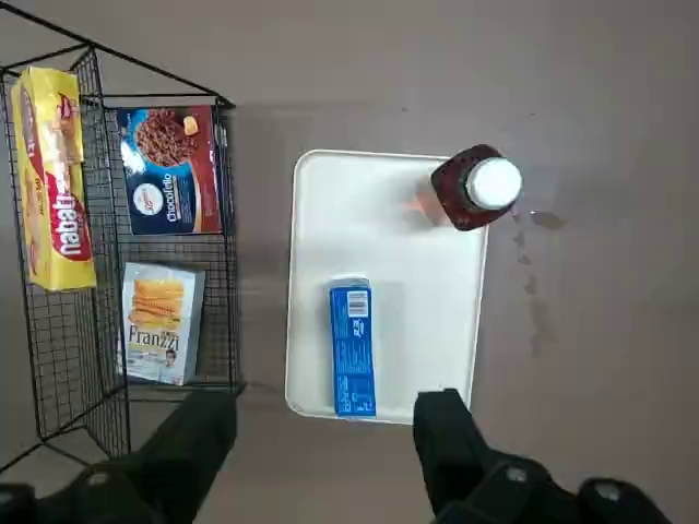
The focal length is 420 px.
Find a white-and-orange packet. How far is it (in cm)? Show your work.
Location: (158, 322)
Edges: (155, 381), (165, 267)
Apparent size = sqrt((165 - 155)^2 + (381 - 267)^2) = 114 px
Real size ≈ 15.6 cm
Distance from the camera = focal length * real size / apparent size = 420 * 15.6 / 114 = 57.5 cm
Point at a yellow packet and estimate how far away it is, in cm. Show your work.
Location: (49, 180)
Edges: (42, 68), (62, 290)
Apparent size = sqrt((62 - 42)^2 + (290 - 68)^2) = 223 px
Real size ≈ 19.4 cm
Distance from the camera = focal length * real size / apparent size = 420 * 19.4 / 223 = 36.5 cm
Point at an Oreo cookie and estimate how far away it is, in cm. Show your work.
Location: (351, 349)
Edges: (332, 349), (371, 348)
Apparent size = sqrt((371 - 332)^2 + (349 - 348)^2) = 39 px
Real size ≈ 5.1 cm
Distance from the camera = focal length * real size / apparent size = 420 * 5.1 / 39 = 54.9 cm
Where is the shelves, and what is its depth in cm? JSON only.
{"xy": [64, 361], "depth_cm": 62.5}
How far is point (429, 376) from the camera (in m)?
0.604
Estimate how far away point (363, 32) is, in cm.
55.1
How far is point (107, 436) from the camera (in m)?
0.633
